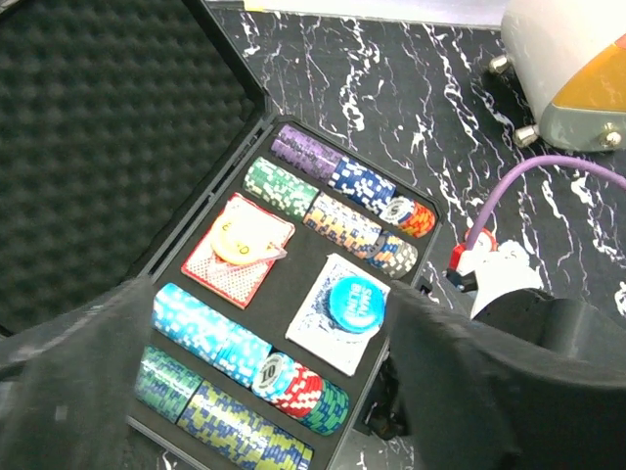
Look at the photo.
Question: Depth reading at the black case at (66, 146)?
Answer: Roughly 33.5 centimeters.

Question: How far does the hand need to go straight ahead to be even with the blue disc at (357, 296)?
Answer: Close to 11.2 centimeters.

Question: Check: the blue disc at (357, 296) lies to the left of the end effector?
Answer: no

Question: How far laterally do the gripper fingers have to travel to be aligned with the black case?
Answer: 16.3 centimeters left.

